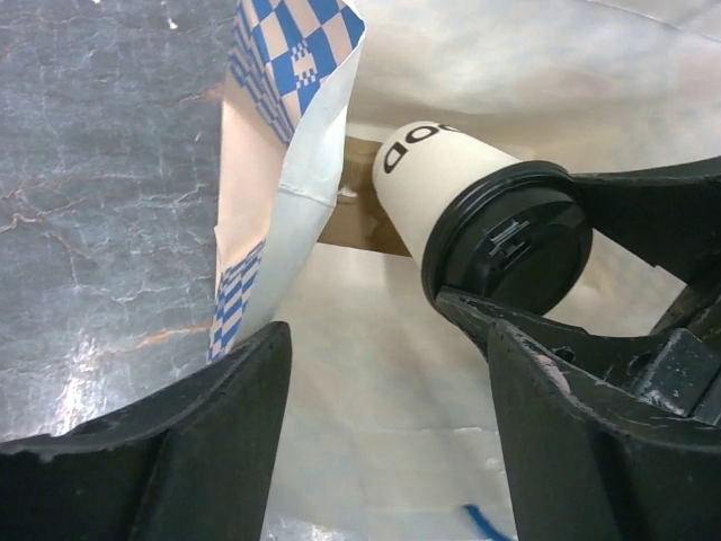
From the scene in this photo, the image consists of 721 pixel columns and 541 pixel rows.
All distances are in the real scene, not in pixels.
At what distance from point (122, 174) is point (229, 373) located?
27.6 cm

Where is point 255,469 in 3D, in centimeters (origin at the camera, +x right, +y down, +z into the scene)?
(-2.4, 4.5, 11.1)

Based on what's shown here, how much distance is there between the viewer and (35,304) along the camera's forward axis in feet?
0.991

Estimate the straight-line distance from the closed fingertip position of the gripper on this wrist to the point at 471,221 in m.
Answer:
0.083

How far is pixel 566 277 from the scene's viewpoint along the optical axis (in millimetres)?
233

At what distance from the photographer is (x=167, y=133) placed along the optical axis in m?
0.345

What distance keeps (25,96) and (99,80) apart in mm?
44

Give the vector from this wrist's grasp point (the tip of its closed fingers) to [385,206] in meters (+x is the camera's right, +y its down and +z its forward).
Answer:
(0.007, -0.056, 0.134)

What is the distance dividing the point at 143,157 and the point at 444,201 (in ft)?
0.724

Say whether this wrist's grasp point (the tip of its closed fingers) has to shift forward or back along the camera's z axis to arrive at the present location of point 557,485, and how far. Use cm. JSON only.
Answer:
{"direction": "back", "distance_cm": 6.4}

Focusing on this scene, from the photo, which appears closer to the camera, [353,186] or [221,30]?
[353,186]

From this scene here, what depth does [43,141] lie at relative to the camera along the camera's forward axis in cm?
31.8

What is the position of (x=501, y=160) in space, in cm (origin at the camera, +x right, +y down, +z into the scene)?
(6.9, -5.3, 23.2)

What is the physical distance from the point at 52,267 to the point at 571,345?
0.301 m

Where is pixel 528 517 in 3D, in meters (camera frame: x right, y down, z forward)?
(0.037, 0.054, 0.103)

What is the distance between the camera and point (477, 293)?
0.705ft

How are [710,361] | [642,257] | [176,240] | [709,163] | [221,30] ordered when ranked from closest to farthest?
[710,361] → [709,163] → [642,257] → [176,240] → [221,30]

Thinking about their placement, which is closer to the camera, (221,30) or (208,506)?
(208,506)

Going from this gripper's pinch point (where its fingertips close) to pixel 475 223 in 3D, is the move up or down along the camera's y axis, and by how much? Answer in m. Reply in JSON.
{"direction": "up", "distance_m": 0.039}

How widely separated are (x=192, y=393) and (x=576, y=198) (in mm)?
191

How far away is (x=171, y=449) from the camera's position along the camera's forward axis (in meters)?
0.071

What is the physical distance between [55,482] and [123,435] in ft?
0.075

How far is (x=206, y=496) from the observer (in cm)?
8.4

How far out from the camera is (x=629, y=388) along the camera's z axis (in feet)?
0.364

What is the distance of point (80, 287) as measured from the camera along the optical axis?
1.021 feet

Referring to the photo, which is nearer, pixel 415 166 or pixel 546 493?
pixel 546 493

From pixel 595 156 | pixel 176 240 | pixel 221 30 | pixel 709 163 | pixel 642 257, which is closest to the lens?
pixel 709 163
